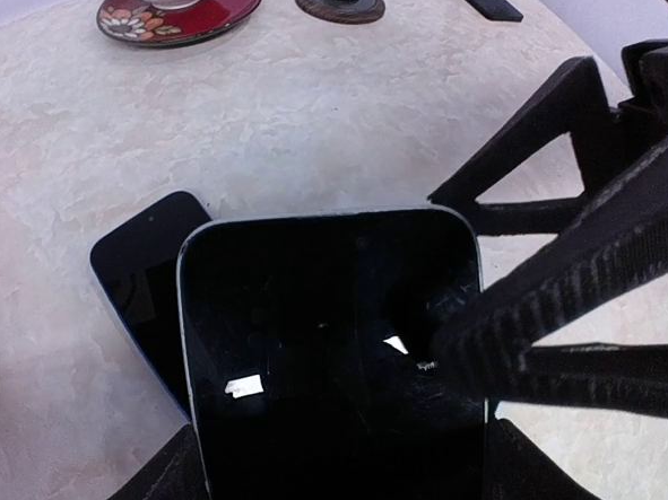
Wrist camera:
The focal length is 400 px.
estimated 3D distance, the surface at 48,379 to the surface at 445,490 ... 0.20 metres
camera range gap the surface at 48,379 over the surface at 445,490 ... 0.08 metres
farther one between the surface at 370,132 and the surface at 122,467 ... The surface at 370,132
